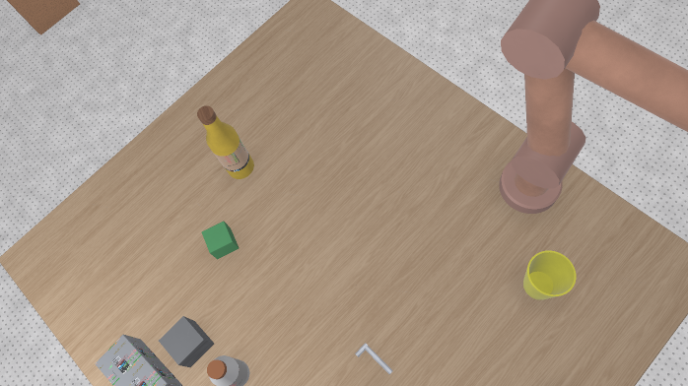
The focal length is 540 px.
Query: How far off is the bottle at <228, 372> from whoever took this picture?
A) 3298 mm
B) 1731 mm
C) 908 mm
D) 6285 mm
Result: C
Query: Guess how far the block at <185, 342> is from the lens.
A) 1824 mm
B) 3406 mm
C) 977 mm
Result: C
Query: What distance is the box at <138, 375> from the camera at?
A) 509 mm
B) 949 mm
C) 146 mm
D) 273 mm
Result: B
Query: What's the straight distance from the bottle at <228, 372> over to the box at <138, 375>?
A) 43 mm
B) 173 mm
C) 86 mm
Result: B
